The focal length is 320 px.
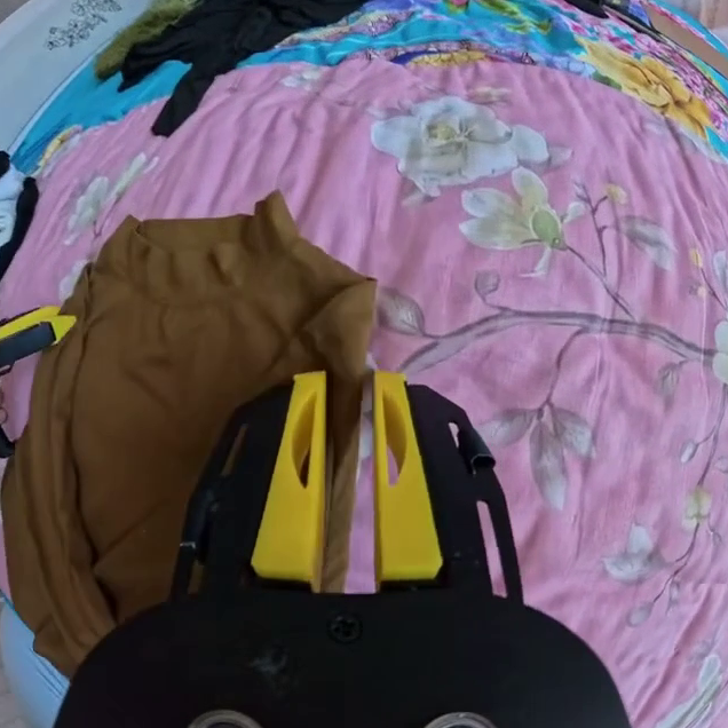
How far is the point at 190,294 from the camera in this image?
19.8 cm

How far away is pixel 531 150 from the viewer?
177 mm

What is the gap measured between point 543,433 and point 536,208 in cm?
13.1

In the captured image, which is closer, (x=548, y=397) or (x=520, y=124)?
(x=548, y=397)

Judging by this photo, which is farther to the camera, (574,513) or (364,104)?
(364,104)

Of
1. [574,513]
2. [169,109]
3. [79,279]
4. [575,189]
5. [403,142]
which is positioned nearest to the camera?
[574,513]

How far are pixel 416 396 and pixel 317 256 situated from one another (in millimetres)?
115

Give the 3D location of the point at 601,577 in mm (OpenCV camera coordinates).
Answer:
(131, 113, 122)

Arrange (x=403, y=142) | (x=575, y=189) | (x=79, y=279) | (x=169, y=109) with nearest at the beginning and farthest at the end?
(x=575, y=189) < (x=403, y=142) < (x=79, y=279) < (x=169, y=109)

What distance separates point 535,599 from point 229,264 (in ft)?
0.876

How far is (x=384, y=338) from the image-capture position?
172 mm

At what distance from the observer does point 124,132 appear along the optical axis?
308mm

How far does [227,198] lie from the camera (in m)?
0.215

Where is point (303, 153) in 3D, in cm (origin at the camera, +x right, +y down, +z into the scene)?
(-4.3, -15.8, 21.0)

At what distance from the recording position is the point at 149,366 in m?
0.198

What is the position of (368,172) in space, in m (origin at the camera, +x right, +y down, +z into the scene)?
(0.004, -0.129, 0.196)

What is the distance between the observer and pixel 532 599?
0.415 ft

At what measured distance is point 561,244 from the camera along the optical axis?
0.531 feet

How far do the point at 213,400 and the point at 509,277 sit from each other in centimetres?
18.7

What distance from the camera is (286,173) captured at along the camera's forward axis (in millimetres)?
208

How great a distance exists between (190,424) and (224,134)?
0.842ft

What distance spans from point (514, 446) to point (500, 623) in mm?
118
